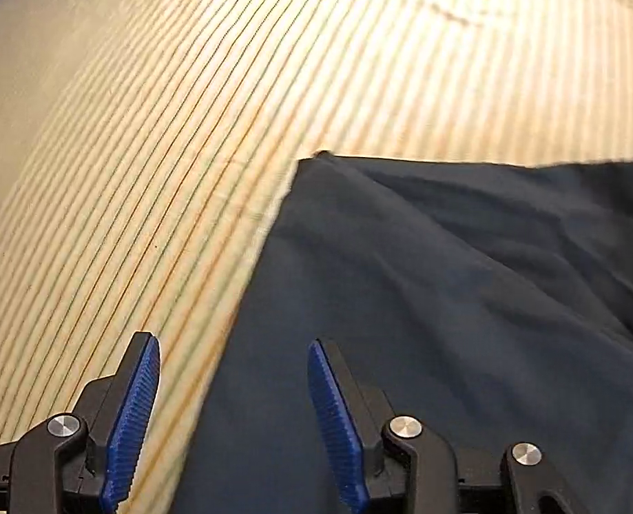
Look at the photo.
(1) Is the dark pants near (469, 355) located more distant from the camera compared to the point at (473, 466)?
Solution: Yes
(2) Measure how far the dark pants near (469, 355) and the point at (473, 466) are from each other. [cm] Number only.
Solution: 8.3
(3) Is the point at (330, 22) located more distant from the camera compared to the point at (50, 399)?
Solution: Yes
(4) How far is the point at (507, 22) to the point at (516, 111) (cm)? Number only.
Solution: 6.5
